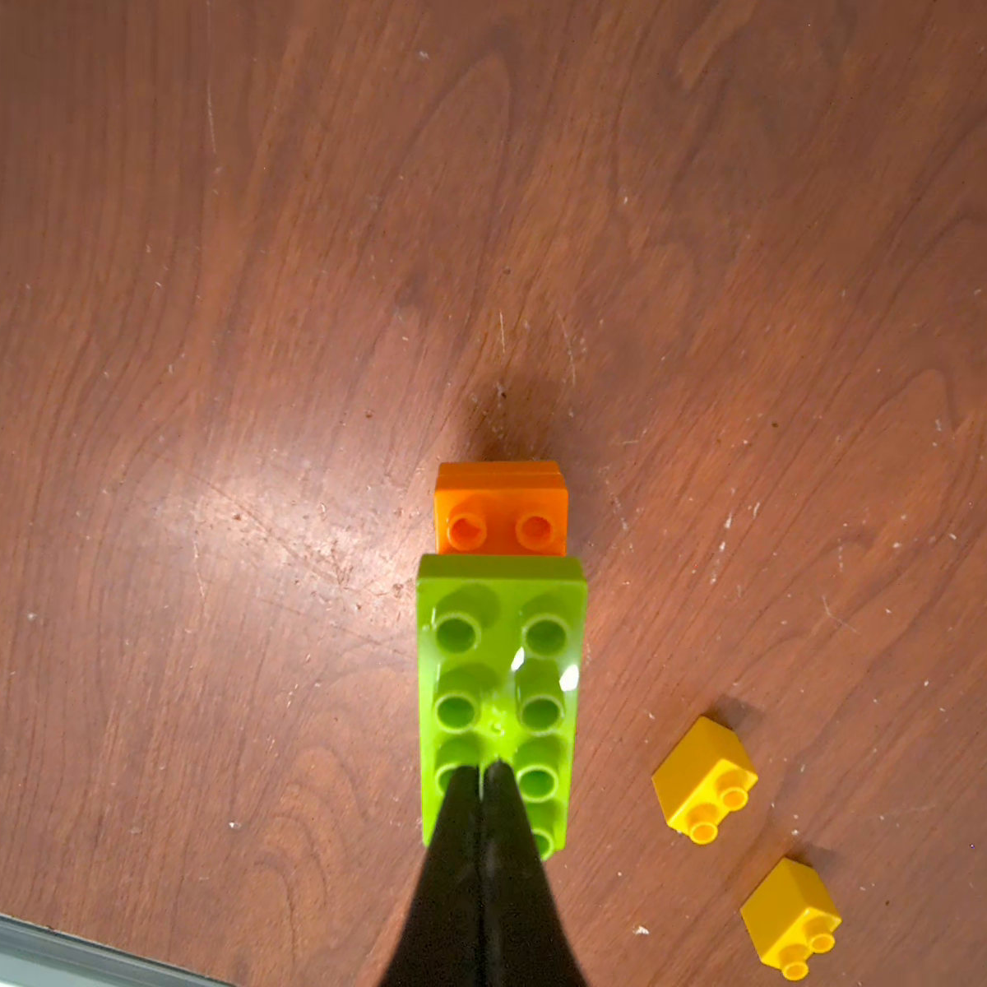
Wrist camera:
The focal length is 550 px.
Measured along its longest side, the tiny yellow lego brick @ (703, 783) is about 37 millimeters.
